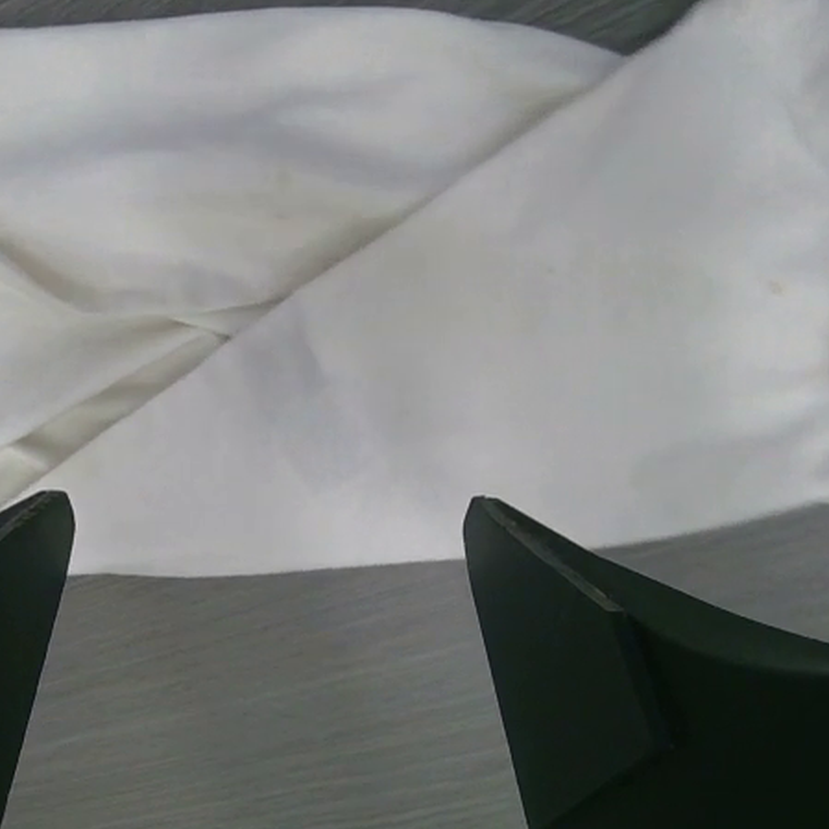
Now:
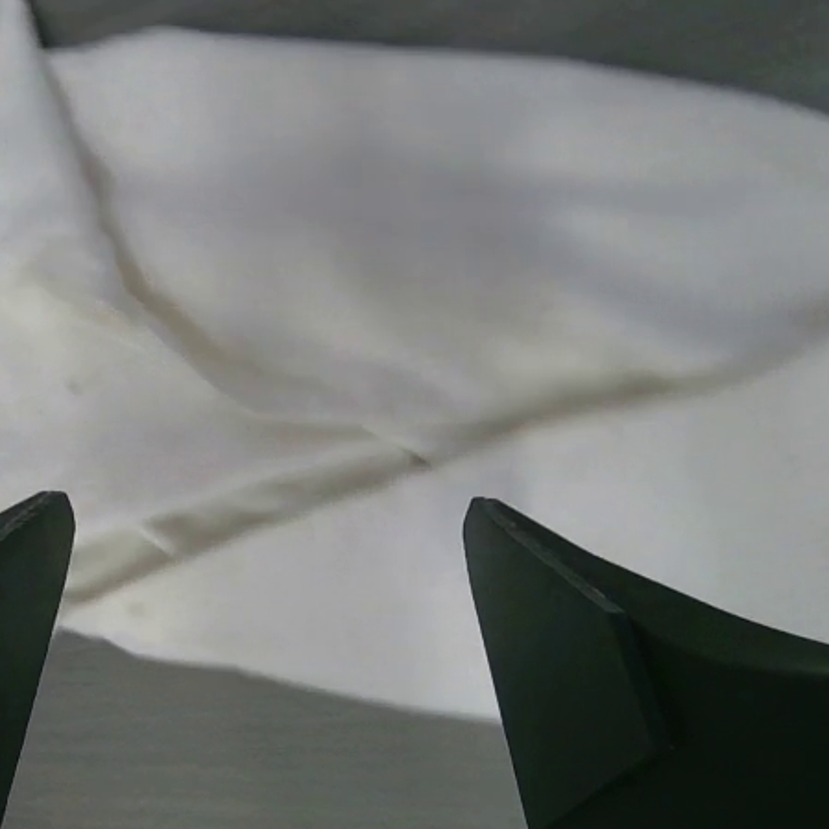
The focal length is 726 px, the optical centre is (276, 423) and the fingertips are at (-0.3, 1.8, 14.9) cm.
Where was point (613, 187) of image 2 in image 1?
[324, 92]
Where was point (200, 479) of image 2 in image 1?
[55, 395]
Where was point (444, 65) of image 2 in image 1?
[195, 26]
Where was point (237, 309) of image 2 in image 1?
[67, 239]
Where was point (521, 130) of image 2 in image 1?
[253, 62]
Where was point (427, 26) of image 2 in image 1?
[180, 0]
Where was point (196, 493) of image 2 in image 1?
[54, 408]
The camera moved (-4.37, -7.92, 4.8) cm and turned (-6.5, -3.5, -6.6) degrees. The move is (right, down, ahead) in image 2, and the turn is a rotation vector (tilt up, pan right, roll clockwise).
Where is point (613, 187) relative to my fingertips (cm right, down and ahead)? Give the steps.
Same point in image 1: (324, 92)
Lens distortion: small
Corrected for the turn = (324, 92) rotated by (6.5, 3.5, 6.6) degrees = (419, -5)
Parallax in x = 419 − 613 = -194 px
Pixels from centre = 419 − 276 = 143 px
Depth = (focal length × move right − pixels from centre × move ahead) / parallax = (726 × (-4.37) − 143 × 4.8) / (-194) = (-3172.62 − 686.4) / (-194) = -3859.02 / (-194) = 19.9 cm
Right of the camera ≈ 9.4 cm
Down from the camera ≈ -6.6 cm
From the fingertips = (right, down, depth) − fingertips = (9.4, -6.6, 19.9) − (-0.3, 1.8, 14.9) = (9.7, -8.4, 5.0) cm
Between the fingers? no
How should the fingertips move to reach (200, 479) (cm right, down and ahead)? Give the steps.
Same point in image 1: (55, 395)
Lens distortion: small
Corrected for the turn = (55, 395) rotated by (6.5, 3.5, 6.6) degrees = (109, 290)
Parallax in y = 290 − 479 = -189 px
Pixels from centre = 290 − 423 = -133 px
Depth = (focal length × move down − pixels from centre × move ahead) / parallax = (726 × (-7.92) − (-133) × 4.8) / (-189) = (-5749.92 − (-638.4)) / (-189) = -5111.52 / (-189) = 27.0 cm
Right of the camera = (x − centre x) × depth / focal length = (200 − 276) × 27.0 / 726 = -2.8 cm
Down from the camera = (y − centre y) × depth / focal length = (479 − 423) × 27.0 / 726 = 2.1 cm
From the fingertips = (right, down, depth) − fingertips = (-2.8, 2.1, 27.0) − (-0.3, 1.8, 14.9) = (-2.5, 0.3, 12.1) cm
Between the fingers? no
